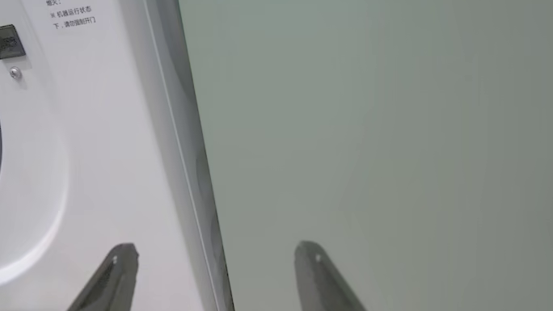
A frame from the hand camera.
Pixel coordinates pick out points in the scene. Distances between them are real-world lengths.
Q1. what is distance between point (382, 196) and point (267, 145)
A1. 4.6 inches.

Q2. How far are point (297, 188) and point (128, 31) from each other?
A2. 7.4 inches.

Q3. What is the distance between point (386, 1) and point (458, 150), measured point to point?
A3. 5.4 inches.

